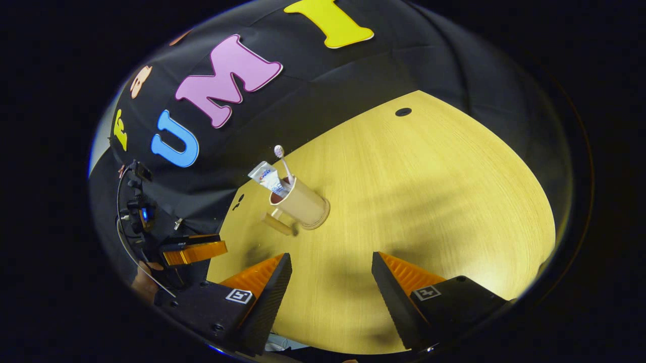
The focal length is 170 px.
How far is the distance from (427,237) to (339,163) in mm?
311

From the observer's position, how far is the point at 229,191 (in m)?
0.882

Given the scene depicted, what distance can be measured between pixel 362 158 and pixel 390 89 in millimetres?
351

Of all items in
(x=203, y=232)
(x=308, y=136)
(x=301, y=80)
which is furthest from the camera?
(x=203, y=232)

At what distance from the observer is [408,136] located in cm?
33.1

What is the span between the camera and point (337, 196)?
0.361 m

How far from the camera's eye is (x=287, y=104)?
49.3 cm

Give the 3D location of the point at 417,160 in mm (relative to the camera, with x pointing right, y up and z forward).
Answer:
(182, 58, 276)

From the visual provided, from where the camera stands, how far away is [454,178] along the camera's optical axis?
0.201m

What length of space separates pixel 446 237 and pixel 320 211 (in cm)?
25.0

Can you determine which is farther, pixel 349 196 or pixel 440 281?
pixel 349 196

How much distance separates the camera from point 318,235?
0.319 metres

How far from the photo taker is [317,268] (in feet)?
0.868

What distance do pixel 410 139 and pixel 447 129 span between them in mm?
100

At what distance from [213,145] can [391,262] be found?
0.759 metres

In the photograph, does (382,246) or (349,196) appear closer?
(382,246)

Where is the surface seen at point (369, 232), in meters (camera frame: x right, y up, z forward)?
(0.076, -0.087, 0.254)

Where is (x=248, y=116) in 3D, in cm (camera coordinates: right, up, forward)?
(-28.1, 29.2, 50.3)

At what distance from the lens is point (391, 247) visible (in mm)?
211

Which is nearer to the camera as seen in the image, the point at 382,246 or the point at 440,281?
the point at 440,281

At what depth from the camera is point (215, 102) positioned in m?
0.410

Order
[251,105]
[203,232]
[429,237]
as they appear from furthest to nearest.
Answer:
[203,232] > [251,105] > [429,237]

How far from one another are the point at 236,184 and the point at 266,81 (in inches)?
25.35
